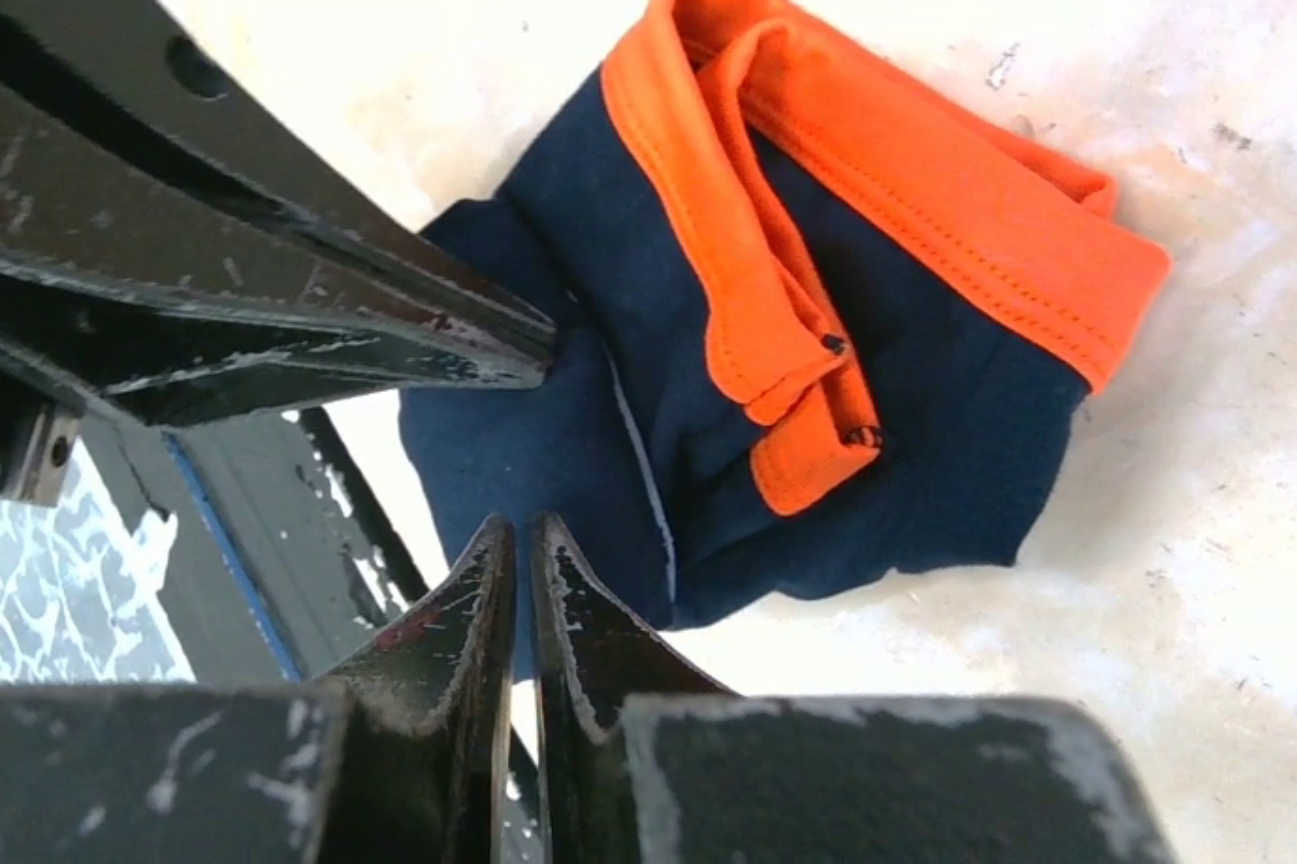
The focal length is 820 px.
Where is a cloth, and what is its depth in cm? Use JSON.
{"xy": [842, 281], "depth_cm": 13.3}
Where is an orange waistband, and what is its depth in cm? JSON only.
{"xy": [725, 63], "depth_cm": 13.1}
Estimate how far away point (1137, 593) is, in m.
0.131
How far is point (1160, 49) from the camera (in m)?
0.118
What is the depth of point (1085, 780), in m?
0.031
